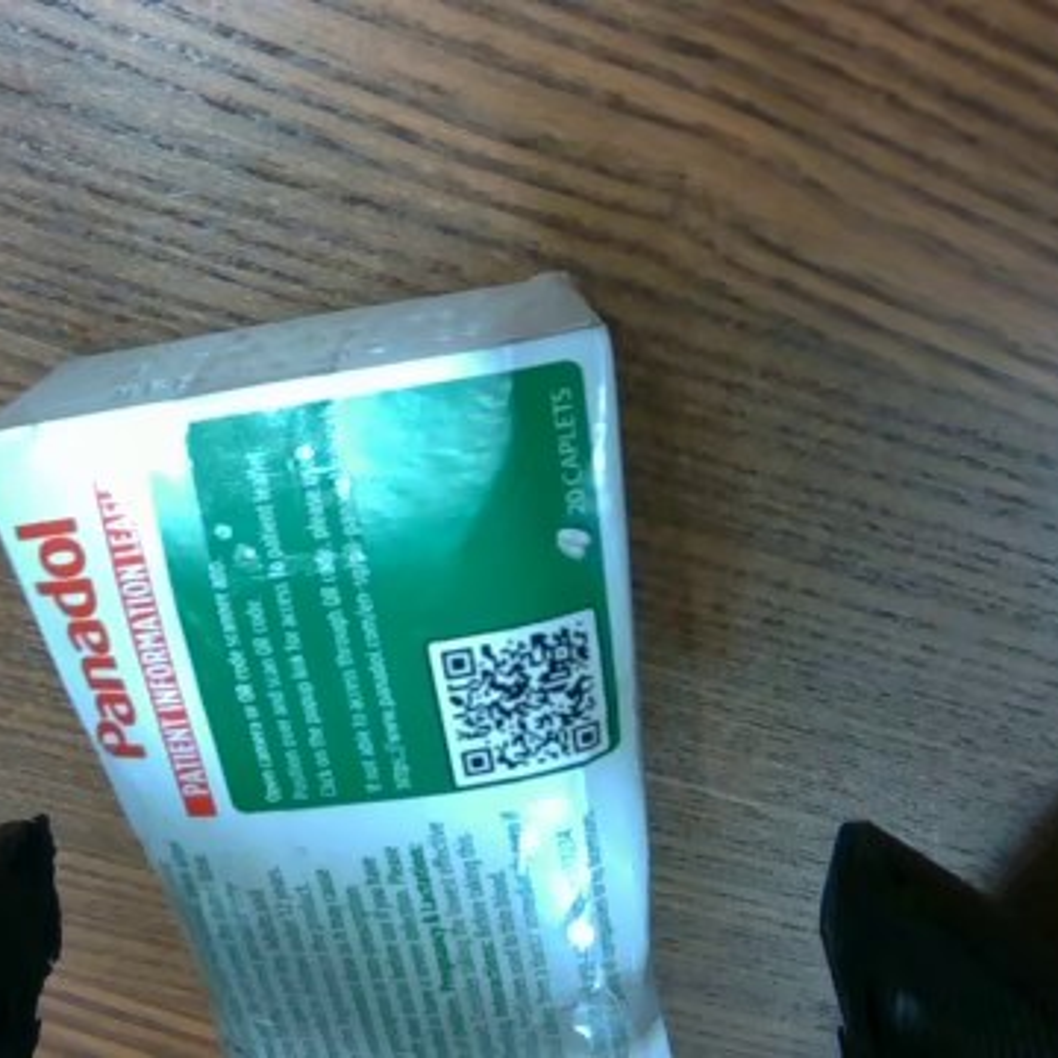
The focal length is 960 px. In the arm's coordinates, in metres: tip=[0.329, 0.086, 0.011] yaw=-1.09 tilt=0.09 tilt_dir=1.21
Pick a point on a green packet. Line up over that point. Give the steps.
Green packet: pixel (310, 515)
Where the gripper would land: (440, 869)
Gap right in the picture ≈ -0.010 m
Gap up in the picture ≈ 0.040 m
Picture right, in the arm's axes = (cos(yaw), sin(yaw)) = (cos(-1.09), sin(-1.09)) = (0.462, -0.887)
Picture up, in the arm's axes = (-sin(yaw), cos(yaw)) = (0.887, 0.462)
Move = gap right · picture right + gap up · picture up = -0.010 · (0.462, -0.887) + 0.040 · (0.887, 0.462) = (0.031, 0.027) m
Goal = tip + move = (0.329, 0.086) + (0.031, 0.027) = (0.360, 0.113) m
Distance to move = √(0.031² + 0.027²) = 0.041 m
Lined up before moving (within 0.02 m)? 0.041 ≥ 0.02, so no
